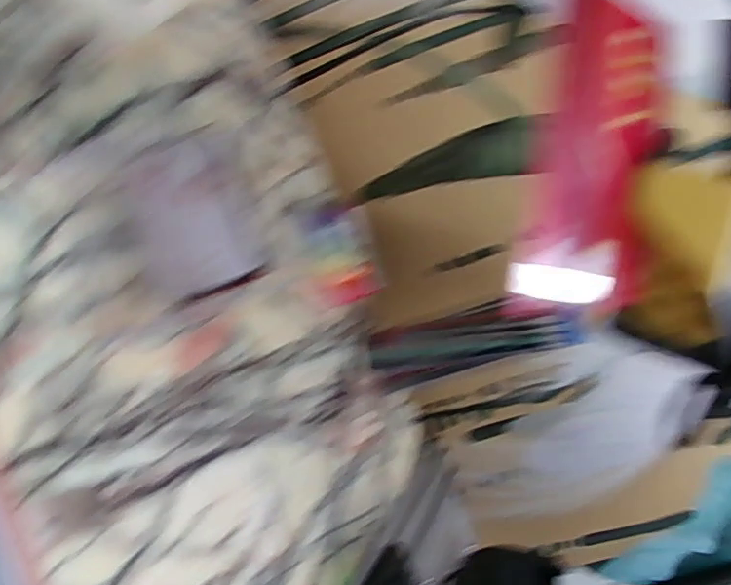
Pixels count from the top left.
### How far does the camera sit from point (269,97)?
about 61.5 cm

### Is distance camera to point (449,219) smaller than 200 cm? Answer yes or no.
yes

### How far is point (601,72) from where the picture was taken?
about 15.0 cm

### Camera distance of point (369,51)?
about 69.2 cm

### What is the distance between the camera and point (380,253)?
about 73.1 cm

